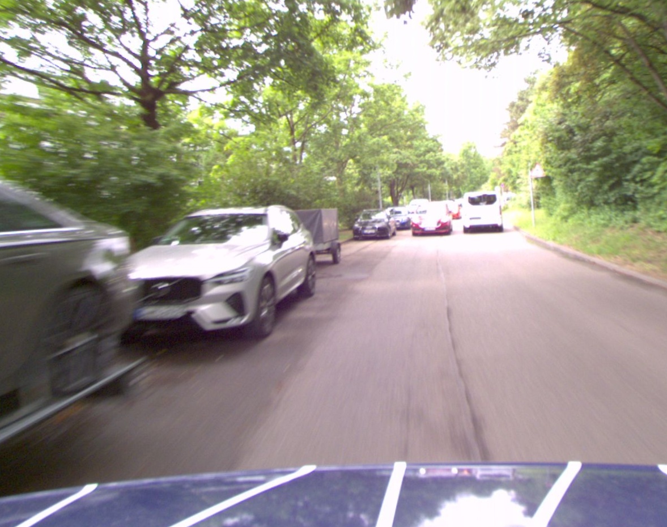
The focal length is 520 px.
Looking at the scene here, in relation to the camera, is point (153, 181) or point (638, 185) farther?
point (638, 185)

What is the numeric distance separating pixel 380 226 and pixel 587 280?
13.6 meters

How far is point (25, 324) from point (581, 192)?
2063 cm

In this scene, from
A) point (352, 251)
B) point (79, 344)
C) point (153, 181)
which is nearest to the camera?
point (79, 344)

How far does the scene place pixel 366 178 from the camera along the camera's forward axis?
4581 cm

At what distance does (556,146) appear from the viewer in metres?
17.0

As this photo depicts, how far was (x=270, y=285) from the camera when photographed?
690 cm

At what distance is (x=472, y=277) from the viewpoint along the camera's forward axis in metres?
11.6

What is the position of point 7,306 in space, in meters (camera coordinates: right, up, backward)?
(-1.64, -0.20, -2.96)

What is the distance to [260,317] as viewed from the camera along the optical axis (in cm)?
642

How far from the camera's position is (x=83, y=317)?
3.70 metres

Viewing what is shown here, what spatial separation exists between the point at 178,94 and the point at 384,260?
24.9ft

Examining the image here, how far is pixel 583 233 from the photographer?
16359 mm

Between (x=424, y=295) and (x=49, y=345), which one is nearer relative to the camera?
(x=49, y=345)

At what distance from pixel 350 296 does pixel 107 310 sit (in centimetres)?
642

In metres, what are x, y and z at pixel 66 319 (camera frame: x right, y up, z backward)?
(-1.54, -0.31, -3.38)

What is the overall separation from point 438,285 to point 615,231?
24.4ft

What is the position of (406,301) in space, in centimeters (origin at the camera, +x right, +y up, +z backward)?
(137, -66, -916)

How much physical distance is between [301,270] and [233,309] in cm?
289

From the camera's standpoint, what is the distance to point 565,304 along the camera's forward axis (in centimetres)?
810

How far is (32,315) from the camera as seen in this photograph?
3.05m

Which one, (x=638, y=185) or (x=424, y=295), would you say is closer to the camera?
(x=424, y=295)

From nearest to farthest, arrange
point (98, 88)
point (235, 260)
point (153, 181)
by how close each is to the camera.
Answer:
point (235, 260)
point (153, 181)
point (98, 88)
